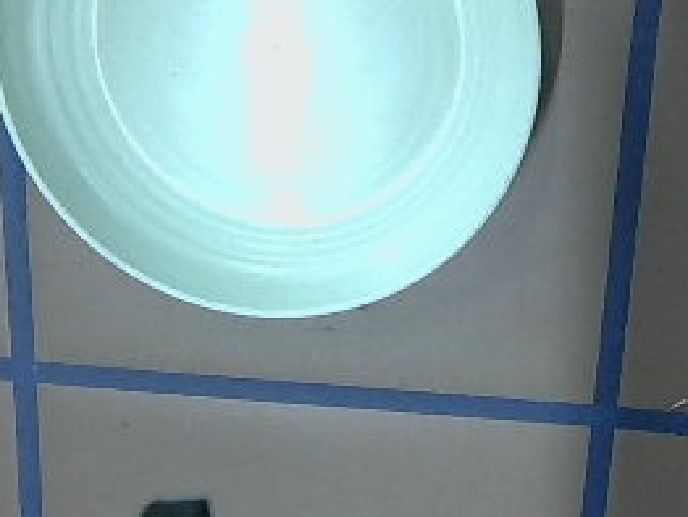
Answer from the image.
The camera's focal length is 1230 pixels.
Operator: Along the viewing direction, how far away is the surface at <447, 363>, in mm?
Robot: 489
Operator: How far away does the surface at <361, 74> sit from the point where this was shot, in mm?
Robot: 448
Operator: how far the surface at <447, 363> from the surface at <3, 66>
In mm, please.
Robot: 198
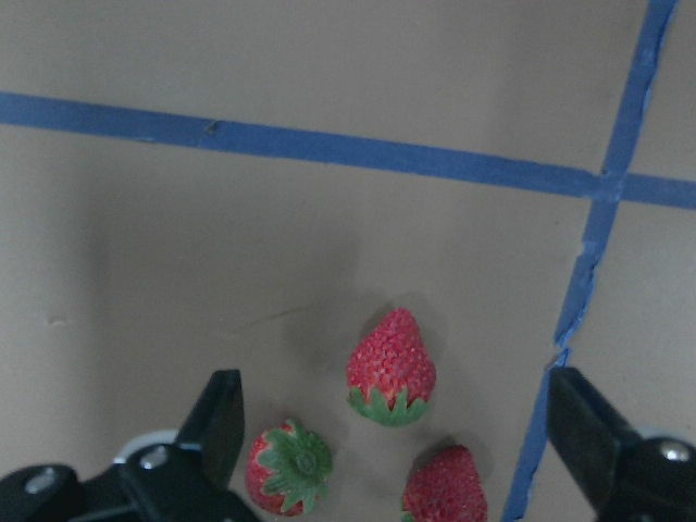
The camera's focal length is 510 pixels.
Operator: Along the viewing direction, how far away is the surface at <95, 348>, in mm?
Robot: 184
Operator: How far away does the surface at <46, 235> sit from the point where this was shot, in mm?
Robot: 171
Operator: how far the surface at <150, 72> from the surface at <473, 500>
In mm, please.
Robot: 185
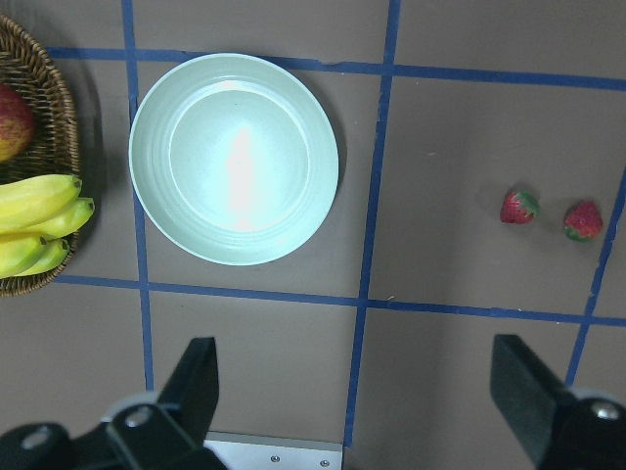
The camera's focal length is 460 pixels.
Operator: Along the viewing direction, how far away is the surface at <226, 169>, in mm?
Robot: 441
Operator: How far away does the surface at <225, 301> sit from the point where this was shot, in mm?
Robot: 494
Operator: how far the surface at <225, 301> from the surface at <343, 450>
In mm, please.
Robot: 237
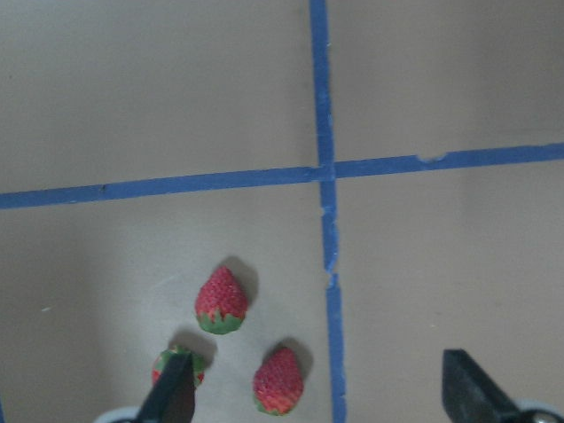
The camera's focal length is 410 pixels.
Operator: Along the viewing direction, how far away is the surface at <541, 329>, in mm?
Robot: 254
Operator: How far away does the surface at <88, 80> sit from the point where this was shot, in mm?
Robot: 244
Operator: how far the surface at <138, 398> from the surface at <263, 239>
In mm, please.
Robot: 135
